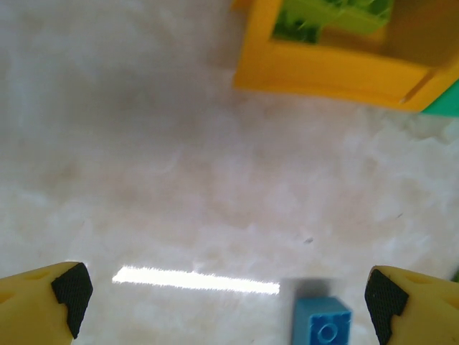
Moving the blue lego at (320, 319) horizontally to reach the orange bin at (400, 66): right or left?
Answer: Right.
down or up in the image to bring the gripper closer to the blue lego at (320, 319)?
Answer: Down.
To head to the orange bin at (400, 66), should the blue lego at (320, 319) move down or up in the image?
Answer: Up.
